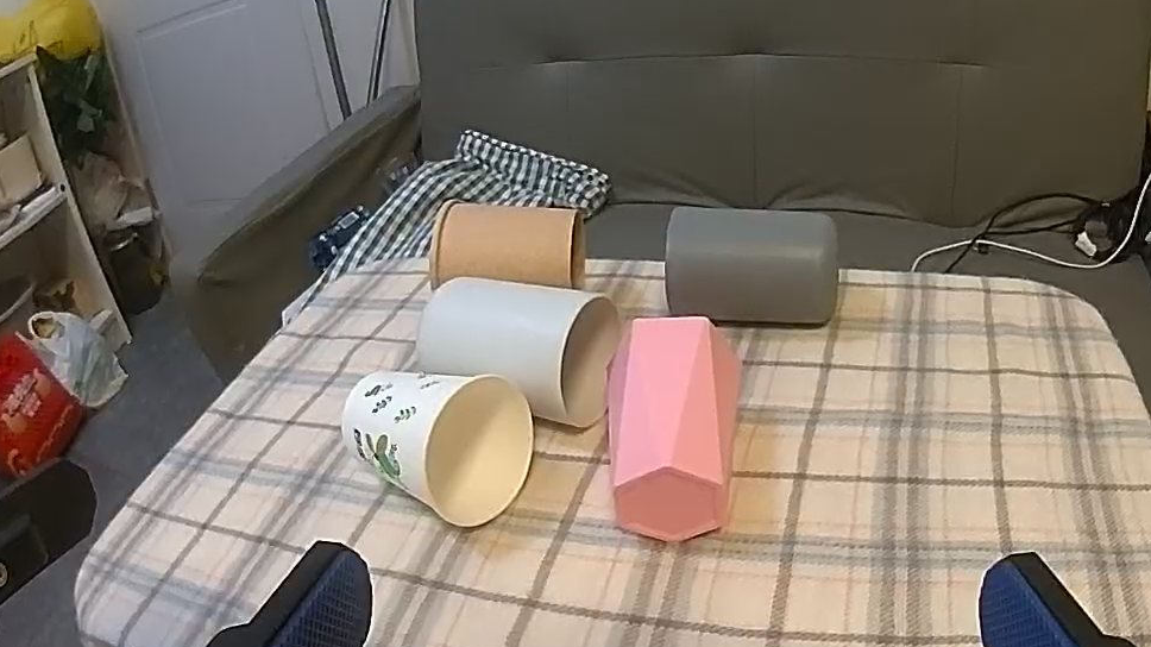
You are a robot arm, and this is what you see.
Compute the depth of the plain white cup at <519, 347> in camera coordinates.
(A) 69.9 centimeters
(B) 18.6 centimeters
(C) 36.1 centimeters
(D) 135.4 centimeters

C

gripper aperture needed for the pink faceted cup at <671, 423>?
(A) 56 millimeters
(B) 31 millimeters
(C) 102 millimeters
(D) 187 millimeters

A

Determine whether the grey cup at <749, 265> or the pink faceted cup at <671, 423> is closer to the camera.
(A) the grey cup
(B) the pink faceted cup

B

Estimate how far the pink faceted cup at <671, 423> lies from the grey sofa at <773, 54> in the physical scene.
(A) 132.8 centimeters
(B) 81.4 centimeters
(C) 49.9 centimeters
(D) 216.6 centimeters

B

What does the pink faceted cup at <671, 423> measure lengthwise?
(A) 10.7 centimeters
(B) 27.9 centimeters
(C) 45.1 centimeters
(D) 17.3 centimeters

A

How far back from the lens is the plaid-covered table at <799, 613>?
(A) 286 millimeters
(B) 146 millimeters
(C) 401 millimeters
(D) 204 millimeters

A

